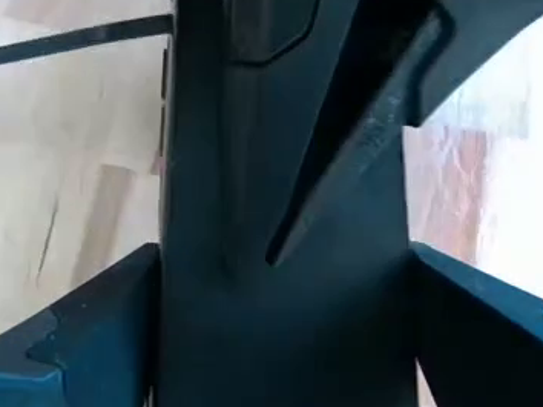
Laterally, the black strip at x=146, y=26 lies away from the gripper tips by 4.3 centimetres left.
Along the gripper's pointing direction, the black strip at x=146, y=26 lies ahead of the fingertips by 8.2 centimetres.
